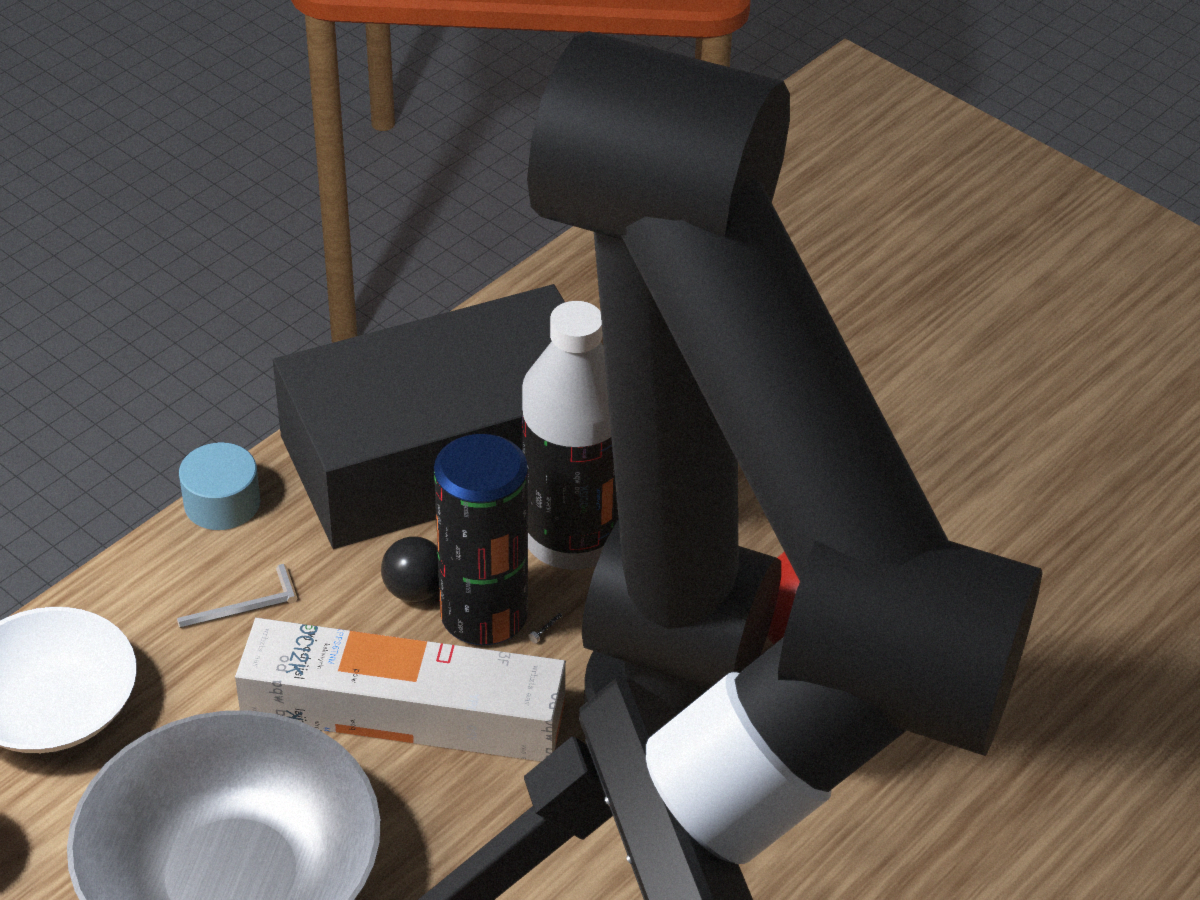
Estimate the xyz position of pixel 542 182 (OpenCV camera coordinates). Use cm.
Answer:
(-2.4, -11.1, 100.3)

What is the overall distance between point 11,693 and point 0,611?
3.130 ft

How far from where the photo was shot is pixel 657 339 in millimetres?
1081

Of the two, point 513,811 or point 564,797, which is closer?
point 564,797

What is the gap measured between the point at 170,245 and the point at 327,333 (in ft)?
0.77

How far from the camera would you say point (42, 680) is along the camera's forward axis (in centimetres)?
141.2

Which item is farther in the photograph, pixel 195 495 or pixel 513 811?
pixel 195 495

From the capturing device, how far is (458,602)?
4.642 feet

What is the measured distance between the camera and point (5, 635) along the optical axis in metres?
1.41

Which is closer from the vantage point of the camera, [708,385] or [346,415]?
[708,385]

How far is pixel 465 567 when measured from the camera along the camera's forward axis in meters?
1.39

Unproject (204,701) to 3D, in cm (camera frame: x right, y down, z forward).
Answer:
(-23.1, 14.7, 140.8)

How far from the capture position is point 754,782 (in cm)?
98.9

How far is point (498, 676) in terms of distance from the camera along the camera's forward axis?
137.5cm

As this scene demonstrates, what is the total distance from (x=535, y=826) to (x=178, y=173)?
72.85 inches

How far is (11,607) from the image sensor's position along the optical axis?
7.653 feet

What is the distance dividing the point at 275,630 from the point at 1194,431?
619 mm
